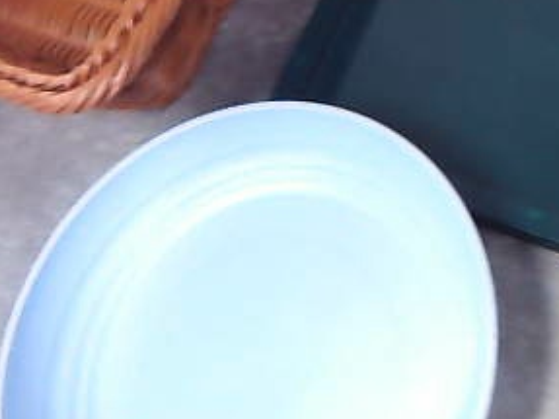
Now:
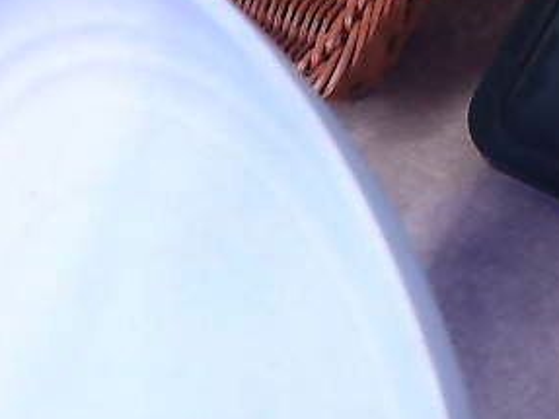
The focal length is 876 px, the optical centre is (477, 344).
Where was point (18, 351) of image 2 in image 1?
out of view
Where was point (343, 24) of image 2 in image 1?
[123, 26]
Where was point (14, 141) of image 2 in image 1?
out of view
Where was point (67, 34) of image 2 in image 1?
out of view
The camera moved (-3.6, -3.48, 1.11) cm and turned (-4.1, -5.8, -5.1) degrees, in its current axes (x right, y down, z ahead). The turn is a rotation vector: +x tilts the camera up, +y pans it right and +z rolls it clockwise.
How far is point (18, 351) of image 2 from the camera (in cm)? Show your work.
Match in image 1: out of view, so can't triangulate
Depth by eye ≈ 18.7 cm
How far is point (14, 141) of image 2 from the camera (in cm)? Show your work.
Match in image 1: out of view, so can't triangulate
Depth by eye ≈ 17.3 cm
